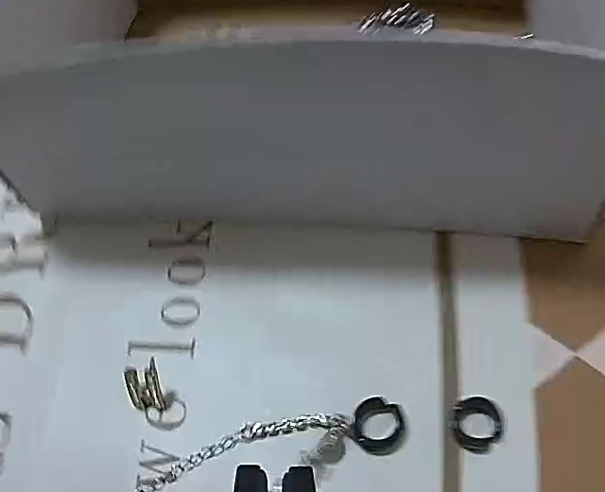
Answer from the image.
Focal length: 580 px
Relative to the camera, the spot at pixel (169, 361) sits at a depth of 16 cm.
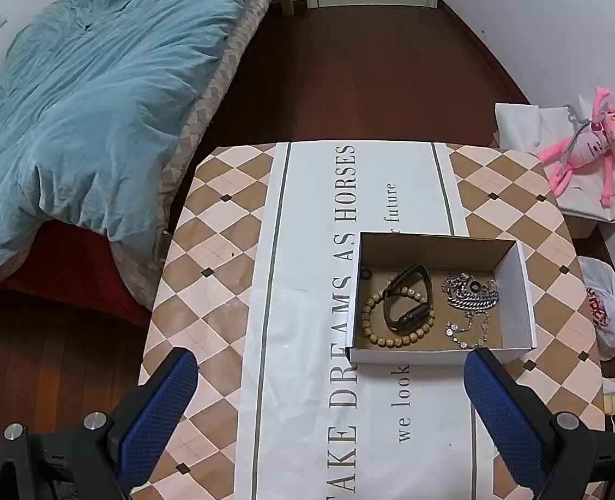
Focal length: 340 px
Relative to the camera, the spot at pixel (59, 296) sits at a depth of 64 cm.
